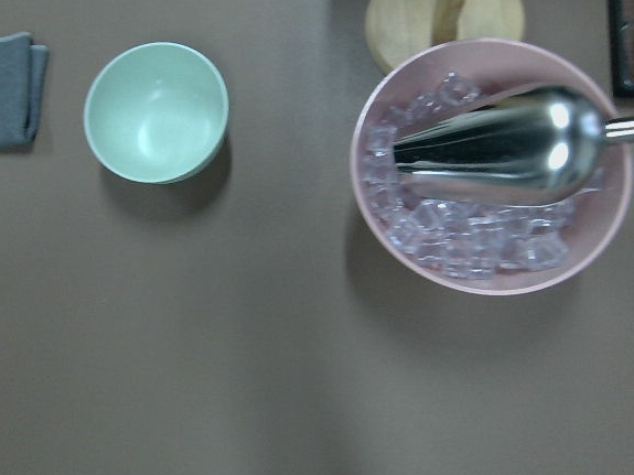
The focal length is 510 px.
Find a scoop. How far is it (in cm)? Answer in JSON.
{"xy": [527, 144], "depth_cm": 35.9}
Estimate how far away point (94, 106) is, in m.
0.473
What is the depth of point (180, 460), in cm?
45.4
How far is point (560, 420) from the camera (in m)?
0.424
